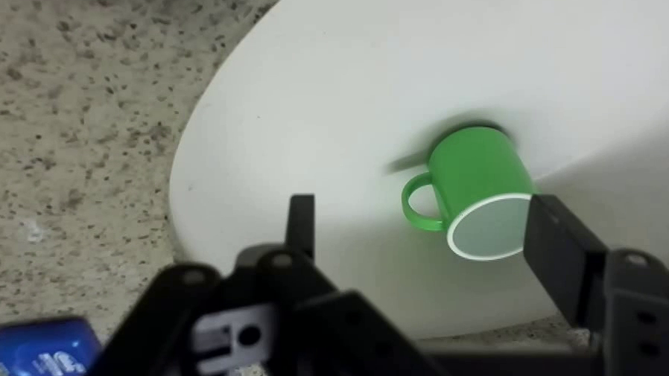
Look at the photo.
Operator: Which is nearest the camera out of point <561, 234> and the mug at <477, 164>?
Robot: Point <561, 234>
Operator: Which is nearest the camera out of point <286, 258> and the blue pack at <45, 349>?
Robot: Point <286, 258>
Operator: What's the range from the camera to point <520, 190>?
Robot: 39.2 centimetres
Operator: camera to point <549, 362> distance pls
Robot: 9.5 centimetres
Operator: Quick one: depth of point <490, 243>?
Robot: 43.6 centimetres
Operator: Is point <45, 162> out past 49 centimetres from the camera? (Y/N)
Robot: N
